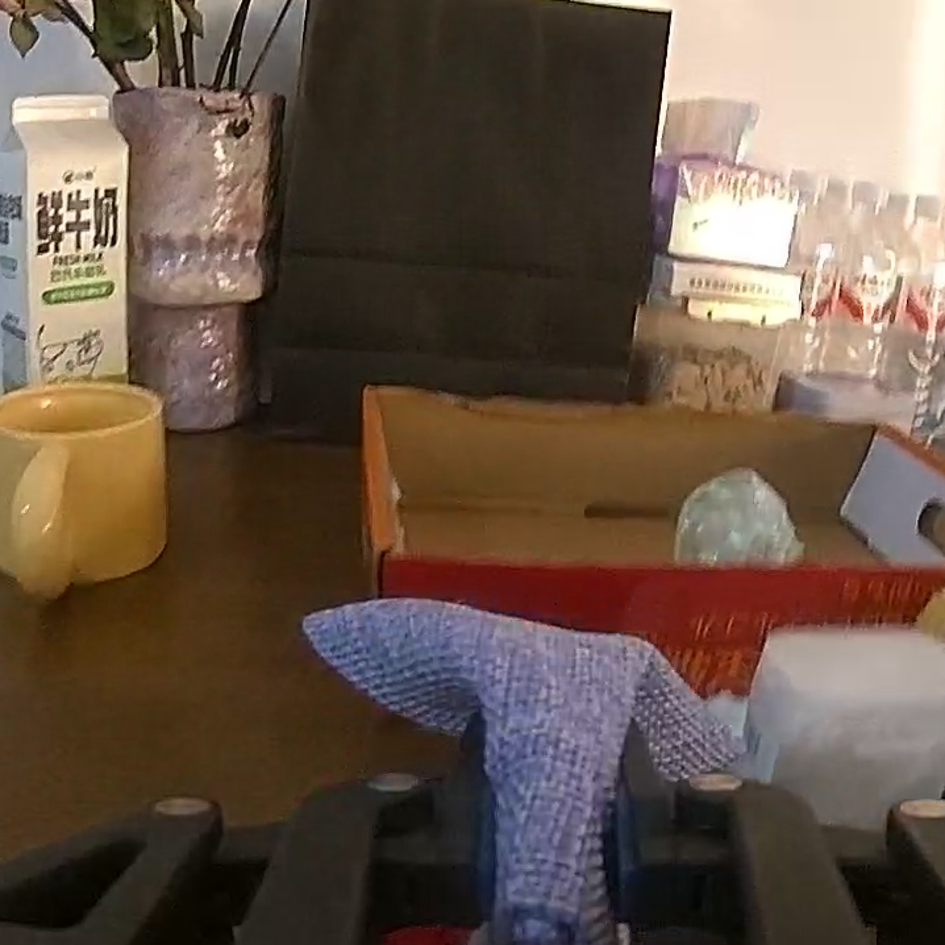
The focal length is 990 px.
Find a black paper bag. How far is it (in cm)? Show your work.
Location: (465, 240)
Edge pixels: (285, 199), (650, 238)
Apparent span = sqrt((650 - 285)**2 + (238 - 199)**2) = 367 px
Physical span ~ 25.9 cm
Distance from the camera = focal length * physical span / apparent span = 990 * 25.9 / 367 = 69.9 cm
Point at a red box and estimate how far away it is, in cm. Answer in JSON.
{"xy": [515, 507], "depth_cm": 59.6}
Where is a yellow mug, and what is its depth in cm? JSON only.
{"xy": [70, 459], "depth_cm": 41.2}
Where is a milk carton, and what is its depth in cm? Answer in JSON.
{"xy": [62, 163], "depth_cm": 54.0}
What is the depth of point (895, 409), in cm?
77.0
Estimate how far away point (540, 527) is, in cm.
57.9
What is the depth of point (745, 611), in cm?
38.4
